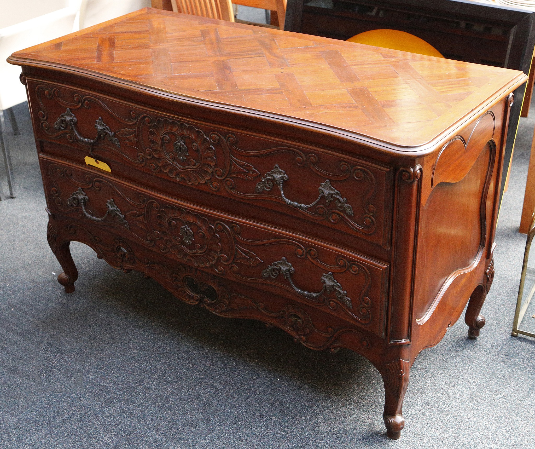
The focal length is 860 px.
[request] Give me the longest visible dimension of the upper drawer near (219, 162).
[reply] I'd guess 1.05 meters.
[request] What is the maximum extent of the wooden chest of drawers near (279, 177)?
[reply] around 1.39 meters
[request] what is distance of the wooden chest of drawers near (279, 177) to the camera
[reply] Looks like 2.34 meters.
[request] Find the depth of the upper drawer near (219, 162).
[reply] It's 2.45 meters away.
